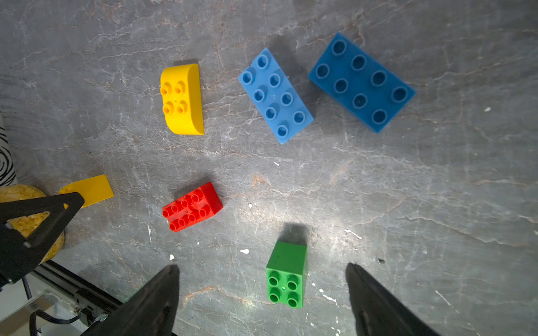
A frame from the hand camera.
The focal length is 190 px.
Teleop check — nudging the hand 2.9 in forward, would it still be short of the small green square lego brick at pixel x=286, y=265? no
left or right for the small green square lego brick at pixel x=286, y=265 right
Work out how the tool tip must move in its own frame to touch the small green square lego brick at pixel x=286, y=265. right by 0.8 in, then down by 2.3 in, then forward by 2.0 in
